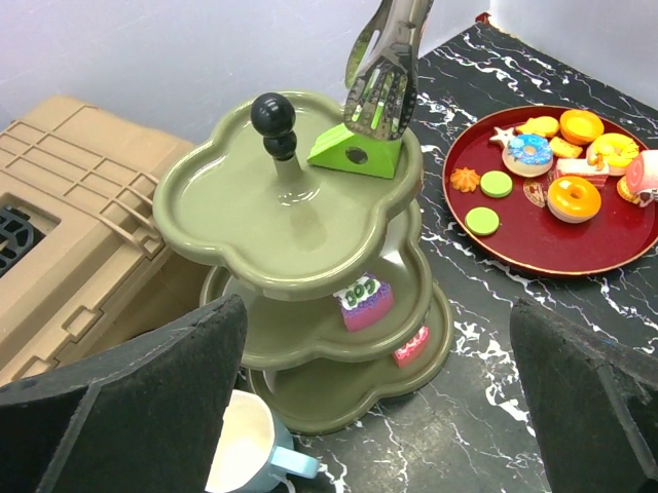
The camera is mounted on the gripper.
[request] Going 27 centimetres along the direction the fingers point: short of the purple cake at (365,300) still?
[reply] nope
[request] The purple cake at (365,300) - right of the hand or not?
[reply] nope
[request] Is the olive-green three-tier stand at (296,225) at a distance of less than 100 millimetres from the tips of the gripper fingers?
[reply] nope
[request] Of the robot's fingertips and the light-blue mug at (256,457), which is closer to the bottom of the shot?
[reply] the light-blue mug at (256,457)
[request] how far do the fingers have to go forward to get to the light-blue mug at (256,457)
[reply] 2.1 centimetres
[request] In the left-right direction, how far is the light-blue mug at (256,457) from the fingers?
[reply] left by 10.4 centimetres
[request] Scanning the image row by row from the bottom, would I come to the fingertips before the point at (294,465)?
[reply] nope
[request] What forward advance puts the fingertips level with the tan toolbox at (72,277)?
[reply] 13.3 centimetres
